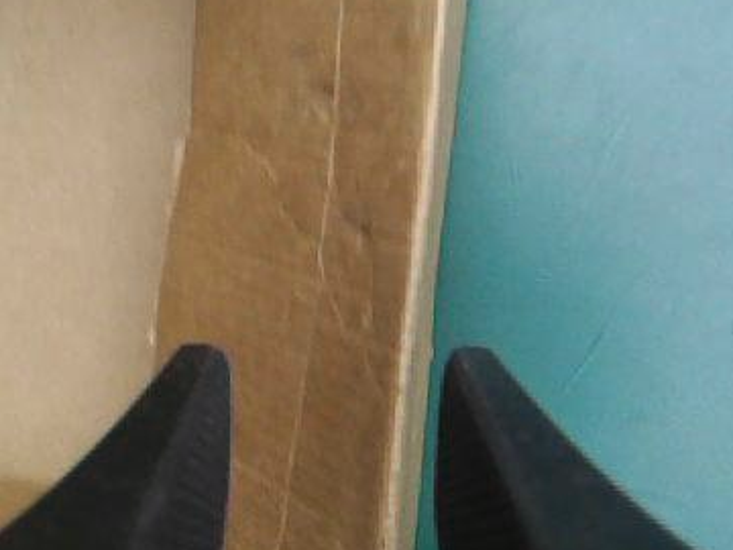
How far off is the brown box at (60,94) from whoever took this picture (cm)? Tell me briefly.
The depth of the brown box is 32.0 centimetres.
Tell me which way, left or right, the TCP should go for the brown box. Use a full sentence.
To reach the brown box, the hand has to go left.
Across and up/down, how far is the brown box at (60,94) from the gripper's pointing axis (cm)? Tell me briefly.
Move the gripper 8.5 centimetres left and 2.2 centimetres down.
